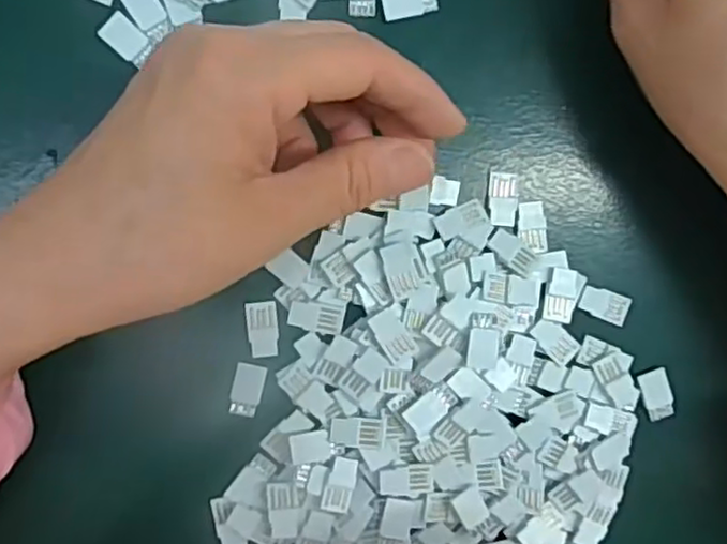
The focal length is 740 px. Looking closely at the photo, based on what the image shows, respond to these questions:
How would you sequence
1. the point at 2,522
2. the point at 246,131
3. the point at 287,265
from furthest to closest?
the point at 2,522, the point at 287,265, the point at 246,131

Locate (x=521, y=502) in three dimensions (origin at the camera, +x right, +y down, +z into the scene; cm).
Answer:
(6.2, 9.0, 29.0)

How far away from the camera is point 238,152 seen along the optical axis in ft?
0.648

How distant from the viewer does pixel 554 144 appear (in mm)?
290

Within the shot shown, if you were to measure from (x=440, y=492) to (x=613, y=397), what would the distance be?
0.078 m

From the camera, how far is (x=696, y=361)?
0.295 metres

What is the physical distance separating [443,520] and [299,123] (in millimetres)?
159

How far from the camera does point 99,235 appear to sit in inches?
7.56

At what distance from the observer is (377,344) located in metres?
0.275

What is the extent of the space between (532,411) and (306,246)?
109 millimetres

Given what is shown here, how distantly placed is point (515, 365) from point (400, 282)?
5.7cm

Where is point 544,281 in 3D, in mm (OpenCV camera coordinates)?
(70, 4, 286)

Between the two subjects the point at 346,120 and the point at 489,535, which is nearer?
the point at 346,120

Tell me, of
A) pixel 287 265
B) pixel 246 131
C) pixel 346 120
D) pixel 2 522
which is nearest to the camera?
pixel 246 131

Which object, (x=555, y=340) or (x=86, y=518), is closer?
(x=555, y=340)

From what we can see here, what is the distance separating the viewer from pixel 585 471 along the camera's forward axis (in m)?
0.291

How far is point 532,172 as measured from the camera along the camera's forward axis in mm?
288

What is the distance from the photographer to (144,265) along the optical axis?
199 mm

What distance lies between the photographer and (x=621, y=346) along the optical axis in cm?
29.5

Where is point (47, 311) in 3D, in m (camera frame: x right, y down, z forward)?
(-0.083, 0.010, 0.196)

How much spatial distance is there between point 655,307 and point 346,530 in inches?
5.85

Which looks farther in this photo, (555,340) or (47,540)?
(47,540)

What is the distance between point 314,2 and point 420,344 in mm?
131
